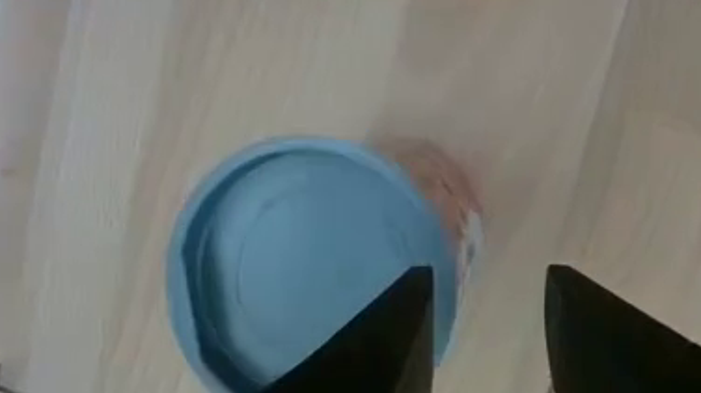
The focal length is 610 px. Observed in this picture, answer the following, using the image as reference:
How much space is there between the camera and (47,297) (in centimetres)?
25.3

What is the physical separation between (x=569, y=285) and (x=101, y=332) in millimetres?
206

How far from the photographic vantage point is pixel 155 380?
9.60 inches

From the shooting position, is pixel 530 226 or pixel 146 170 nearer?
pixel 530 226

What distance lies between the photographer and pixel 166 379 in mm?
243

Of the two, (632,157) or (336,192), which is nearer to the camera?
(336,192)

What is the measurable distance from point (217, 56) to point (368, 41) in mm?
56

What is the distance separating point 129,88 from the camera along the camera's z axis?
235 mm

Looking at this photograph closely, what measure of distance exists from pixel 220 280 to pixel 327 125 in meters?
0.090

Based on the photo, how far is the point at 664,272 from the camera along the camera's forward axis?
0.229m

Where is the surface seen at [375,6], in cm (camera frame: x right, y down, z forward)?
(0.9, -6.6, 20.7)

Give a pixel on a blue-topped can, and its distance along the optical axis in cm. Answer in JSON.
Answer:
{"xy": [314, 274], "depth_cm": 13.6}

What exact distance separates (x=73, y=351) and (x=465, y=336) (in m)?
0.154

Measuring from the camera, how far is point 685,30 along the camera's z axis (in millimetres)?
218

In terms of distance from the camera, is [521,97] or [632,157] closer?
[521,97]

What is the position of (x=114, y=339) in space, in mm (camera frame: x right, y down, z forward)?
(-89, 55, 247)

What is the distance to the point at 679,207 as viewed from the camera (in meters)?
0.225

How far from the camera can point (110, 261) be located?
24.4cm
